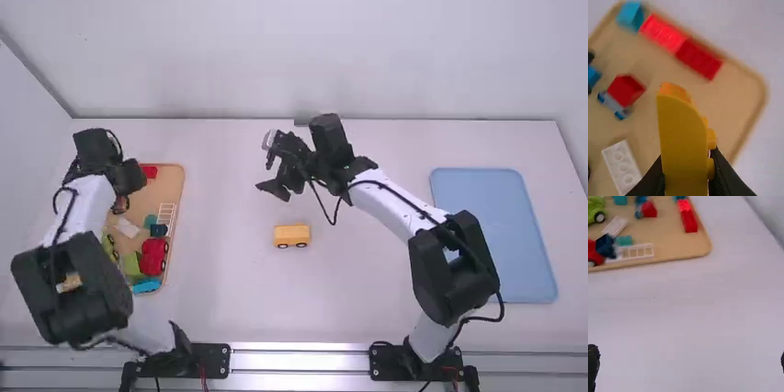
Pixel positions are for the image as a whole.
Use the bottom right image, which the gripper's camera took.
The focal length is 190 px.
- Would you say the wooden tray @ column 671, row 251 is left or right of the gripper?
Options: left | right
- left
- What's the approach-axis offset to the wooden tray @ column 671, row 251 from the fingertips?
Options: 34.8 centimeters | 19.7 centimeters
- 34.8 centimeters
